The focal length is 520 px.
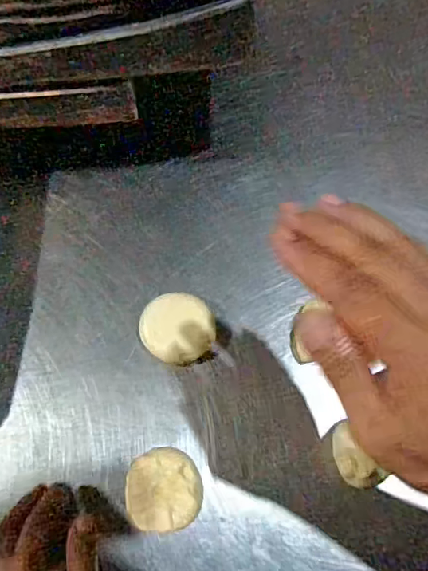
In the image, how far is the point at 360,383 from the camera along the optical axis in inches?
8.67

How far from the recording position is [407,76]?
101.0 cm

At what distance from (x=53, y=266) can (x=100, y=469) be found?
198 millimetres

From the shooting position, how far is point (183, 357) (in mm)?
464

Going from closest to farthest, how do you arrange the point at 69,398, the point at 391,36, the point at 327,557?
the point at 327,557
the point at 69,398
the point at 391,36

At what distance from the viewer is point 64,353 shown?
481 millimetres

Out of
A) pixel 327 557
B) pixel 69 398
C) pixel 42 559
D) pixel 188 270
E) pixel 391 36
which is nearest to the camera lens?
pixel 42 559

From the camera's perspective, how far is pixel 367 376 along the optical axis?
0.22 meters

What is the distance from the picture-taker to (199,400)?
460 mm

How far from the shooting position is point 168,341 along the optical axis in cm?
46.3

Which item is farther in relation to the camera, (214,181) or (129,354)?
(214,181)

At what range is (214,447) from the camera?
17.54 inches

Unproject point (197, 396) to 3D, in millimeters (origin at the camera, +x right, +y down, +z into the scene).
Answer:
(-15, 98, 461)

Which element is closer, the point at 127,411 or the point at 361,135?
the point at 127,411

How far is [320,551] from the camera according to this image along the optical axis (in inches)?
16.72

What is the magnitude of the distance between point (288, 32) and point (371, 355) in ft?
3.37

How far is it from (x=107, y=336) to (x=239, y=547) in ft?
0.70

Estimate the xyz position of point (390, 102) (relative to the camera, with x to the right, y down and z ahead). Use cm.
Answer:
(33.2, -34.5, 101.0)

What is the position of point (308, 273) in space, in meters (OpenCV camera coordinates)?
(0.040, -0.005, 0.226)

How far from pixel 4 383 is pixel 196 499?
203 mm

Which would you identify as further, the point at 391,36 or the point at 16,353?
the point at 391,36

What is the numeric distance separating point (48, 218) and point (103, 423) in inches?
8.37

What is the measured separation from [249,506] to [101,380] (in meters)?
0.17
